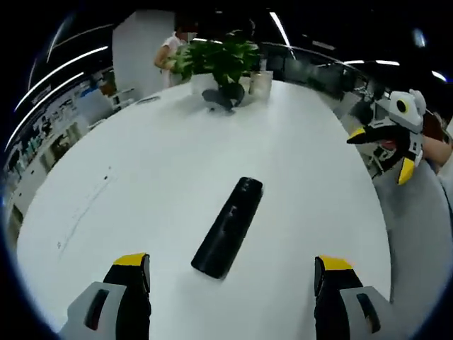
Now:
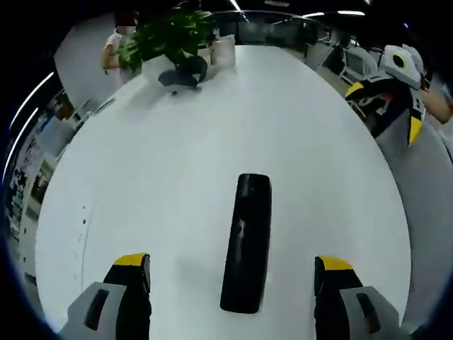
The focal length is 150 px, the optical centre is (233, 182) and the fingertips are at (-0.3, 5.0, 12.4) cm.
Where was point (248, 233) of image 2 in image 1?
[234, 218]
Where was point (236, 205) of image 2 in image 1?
[232, 195]
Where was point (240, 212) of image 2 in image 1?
[235, 199]
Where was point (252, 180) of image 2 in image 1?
[250, 182]
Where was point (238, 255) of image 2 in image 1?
[220, 230]
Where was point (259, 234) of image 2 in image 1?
[240, 224]
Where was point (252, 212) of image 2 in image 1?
[242, 204]
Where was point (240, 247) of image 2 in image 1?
[223, 226]
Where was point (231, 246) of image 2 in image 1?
[217, 223]
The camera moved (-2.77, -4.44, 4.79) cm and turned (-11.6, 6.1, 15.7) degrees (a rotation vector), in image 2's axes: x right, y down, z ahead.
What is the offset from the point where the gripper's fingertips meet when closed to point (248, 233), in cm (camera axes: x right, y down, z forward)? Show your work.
Same point in image 1: (234, 218)
Lens distortion: small
With the camera's turn undone = (234, 218) rotated by (11.6, -6.1, -15.7) degrees = (224, 188)
Shift in y = 188 − 233 = -45 px
Pixels from centre = 188 − 182 = 6 px
Depth = (focal length × move down − pixels from centre × move ahead) / shift = (150 × (-4.44) − 6 × 4.79) / (-45) = (-666 − 28.74) / (-45) = -694.74 / (-45) = 15.4 cm
Right of the camera ≈ 1.6 cm
Down from the camera ≈ 5.5 cm
From the fingertips = (right, down, depth) − fingertips = (1.6, 5.5, 15.4) − (-0.3, 5.0, 12.4) = (1.9, 0.5, 3.0) cm
If I closed now, would that point be between the fingertips? no
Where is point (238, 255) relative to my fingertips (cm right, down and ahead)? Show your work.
Same point in image 1: (220, 230)
Lens distortion: too large to triangulate
Estimated depth ≈ 13.7 cm
Right of the camera ≈ 0.4 cm
Down from the camera ≈ 7.3 cm
From the fingertips = (right, down, depth) − fingertips = (0.4, 7.3, 13.7) − (-0.3, 5.0, 12.4) = (0.7, 2.3, 1.3) cm
If I closed now, would that point be between the fingertips? no
